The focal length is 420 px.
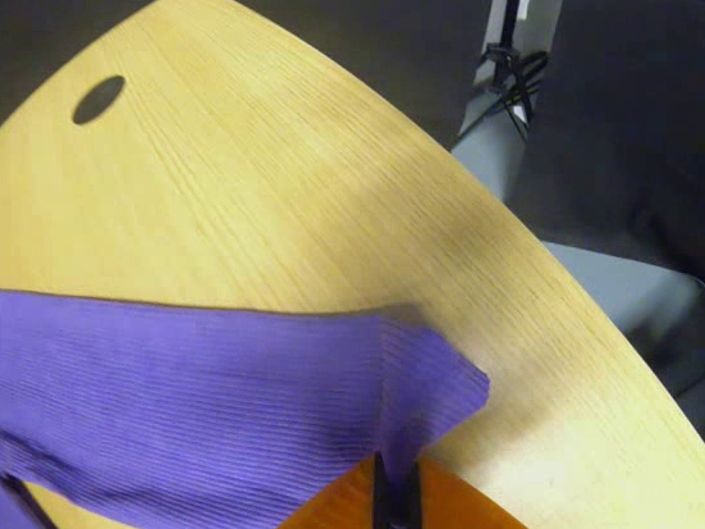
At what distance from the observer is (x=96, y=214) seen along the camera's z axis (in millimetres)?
220

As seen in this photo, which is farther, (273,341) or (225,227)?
(225,227)

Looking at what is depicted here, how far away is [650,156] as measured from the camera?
54.2 centimetres

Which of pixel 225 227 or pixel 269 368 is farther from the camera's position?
pixel 225 227

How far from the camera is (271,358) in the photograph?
172 millimetres

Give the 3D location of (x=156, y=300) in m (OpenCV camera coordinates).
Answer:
(-0.100, 0.019, 0.192)

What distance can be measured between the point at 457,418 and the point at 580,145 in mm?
694

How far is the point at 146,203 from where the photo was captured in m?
0.214

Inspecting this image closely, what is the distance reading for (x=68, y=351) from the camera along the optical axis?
193 millimetres

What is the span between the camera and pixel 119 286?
0.200 meters

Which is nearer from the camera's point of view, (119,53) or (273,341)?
(273,341)

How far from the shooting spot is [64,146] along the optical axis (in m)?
0.249

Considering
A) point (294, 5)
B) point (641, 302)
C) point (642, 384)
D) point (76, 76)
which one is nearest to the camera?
point (642, 384)

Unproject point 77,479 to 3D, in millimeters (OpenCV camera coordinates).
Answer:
(-164, 134, 167)

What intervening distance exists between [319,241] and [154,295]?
91mm

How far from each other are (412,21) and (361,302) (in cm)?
50.6

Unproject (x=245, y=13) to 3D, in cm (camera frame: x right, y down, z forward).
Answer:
(-8.6, -22.1, 25.5)

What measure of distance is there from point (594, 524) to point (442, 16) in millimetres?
621

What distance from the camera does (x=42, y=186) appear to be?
242 millimetres

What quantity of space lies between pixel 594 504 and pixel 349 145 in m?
0.224

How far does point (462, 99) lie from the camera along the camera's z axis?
723 mm

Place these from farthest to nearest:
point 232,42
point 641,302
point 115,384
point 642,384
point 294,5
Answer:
point 641,302 > point 294,5 > point 232,42 > point 115,384 > point 642,384

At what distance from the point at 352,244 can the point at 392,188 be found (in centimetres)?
3.5
